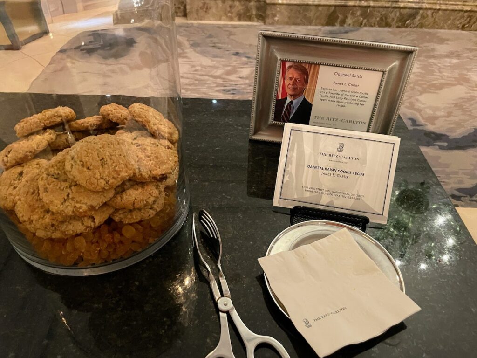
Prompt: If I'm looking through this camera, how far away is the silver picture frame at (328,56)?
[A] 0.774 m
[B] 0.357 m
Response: A

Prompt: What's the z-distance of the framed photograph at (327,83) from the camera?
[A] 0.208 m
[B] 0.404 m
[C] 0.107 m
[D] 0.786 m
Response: D

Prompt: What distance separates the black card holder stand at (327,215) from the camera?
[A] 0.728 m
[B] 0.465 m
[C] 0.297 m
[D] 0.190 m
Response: A

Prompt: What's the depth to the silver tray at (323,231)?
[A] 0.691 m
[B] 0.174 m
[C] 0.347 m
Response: A

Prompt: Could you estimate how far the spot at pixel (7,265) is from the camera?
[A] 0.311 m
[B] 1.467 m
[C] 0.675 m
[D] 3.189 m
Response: C

